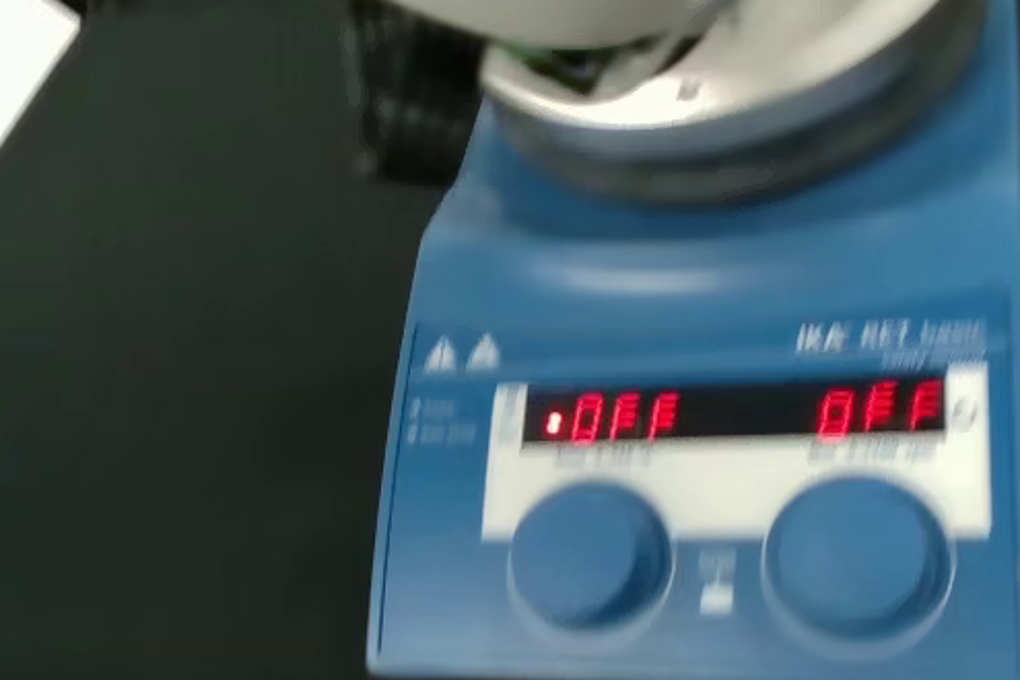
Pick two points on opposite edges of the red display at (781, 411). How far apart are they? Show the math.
Real size ~ 10.1 cm
Edges: (526, 421), (941, 405)
Size in pixels = sqrt((941 - 526)**2 + (421 - 405)**2) = 415 px
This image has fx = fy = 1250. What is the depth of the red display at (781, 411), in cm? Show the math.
Depth = focal length * real size / size in pixels = 1250 * 10.1 / 415 = 30.4 cm
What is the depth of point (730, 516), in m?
0.287
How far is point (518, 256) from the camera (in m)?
0.342
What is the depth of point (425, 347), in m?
0.337
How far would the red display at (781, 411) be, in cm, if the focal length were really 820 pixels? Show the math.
Depth = focal length * real size / size in pixels = 820 * 10.1 / 415 = 20.0 cm
